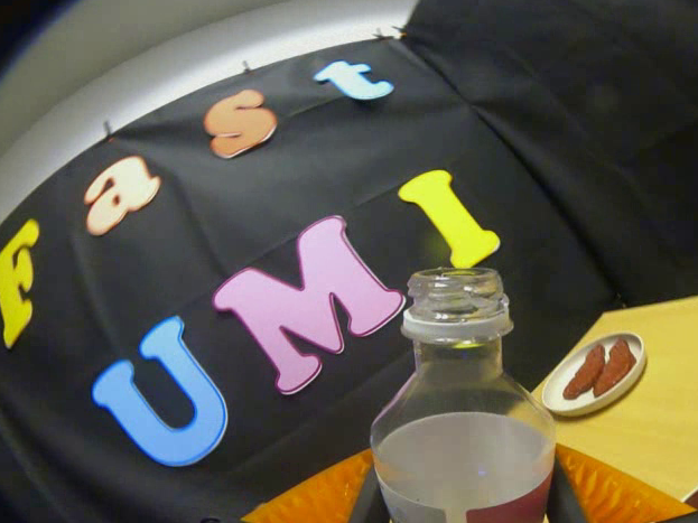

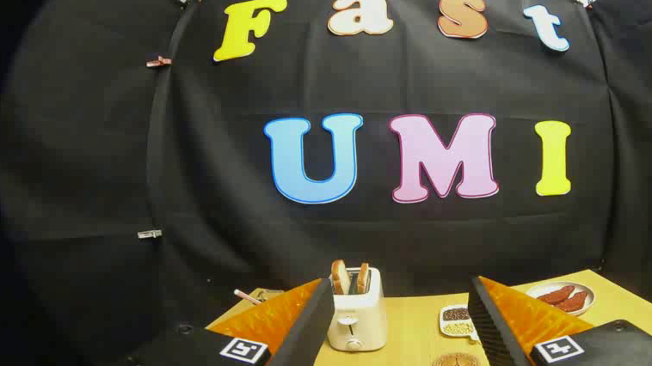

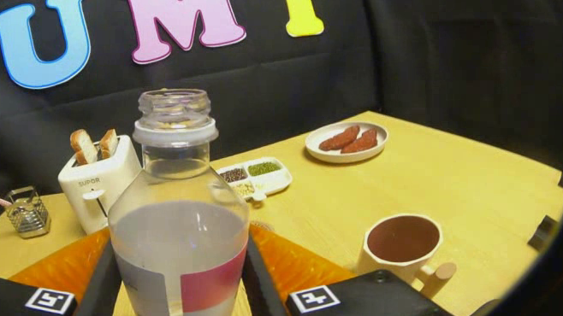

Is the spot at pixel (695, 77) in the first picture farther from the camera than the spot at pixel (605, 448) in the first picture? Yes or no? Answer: Yes.
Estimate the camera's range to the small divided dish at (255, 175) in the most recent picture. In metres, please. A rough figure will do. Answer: About 0.56 m.
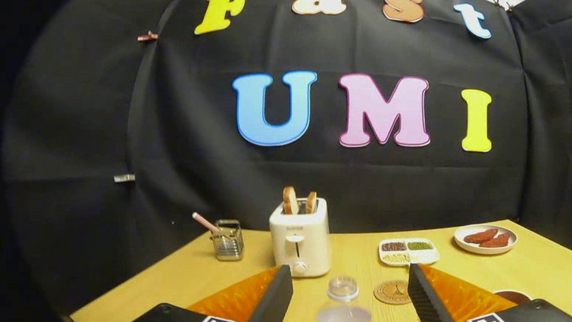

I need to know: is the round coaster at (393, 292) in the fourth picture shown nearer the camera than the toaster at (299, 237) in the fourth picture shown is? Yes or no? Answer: Yes.
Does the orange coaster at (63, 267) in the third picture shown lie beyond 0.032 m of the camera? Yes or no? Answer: Yes.
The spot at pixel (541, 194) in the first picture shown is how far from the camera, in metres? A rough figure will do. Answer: Estimated at 1.00 m.
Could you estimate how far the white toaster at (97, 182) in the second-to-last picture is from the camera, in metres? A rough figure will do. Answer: 0.35 m, roughly.
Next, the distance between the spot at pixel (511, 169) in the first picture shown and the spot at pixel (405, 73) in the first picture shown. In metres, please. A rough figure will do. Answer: About 0.58 m apart.
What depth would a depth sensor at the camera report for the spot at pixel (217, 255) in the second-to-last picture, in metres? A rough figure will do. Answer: It's about 0.10 m away.
